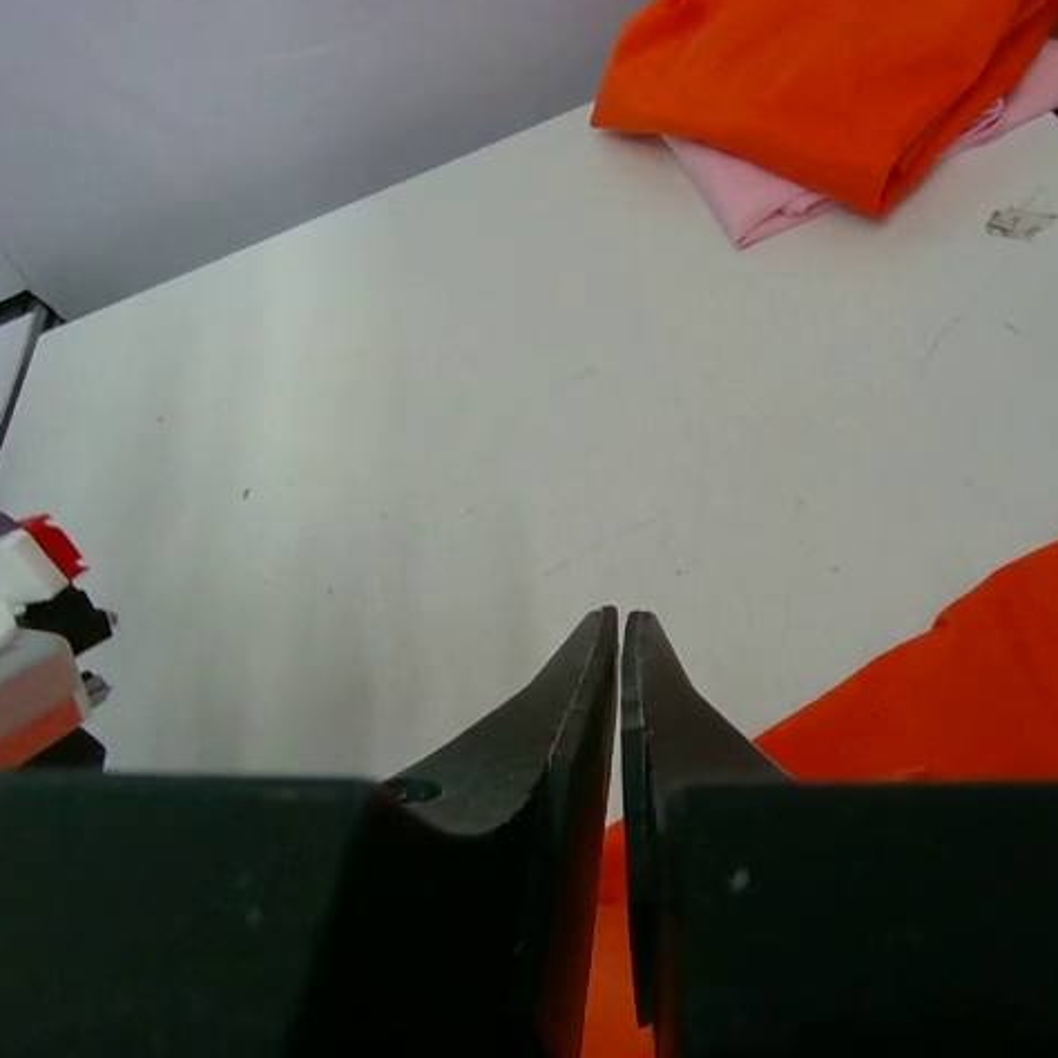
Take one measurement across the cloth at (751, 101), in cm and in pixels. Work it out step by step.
Real span ~ 23.8 cm
Endpoints: (597, 101), (992, 101)
Span in pixels = 992 - 597 = 395 px
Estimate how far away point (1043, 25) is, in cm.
46.0
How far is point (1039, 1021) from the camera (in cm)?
3.0
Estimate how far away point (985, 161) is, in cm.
46.3
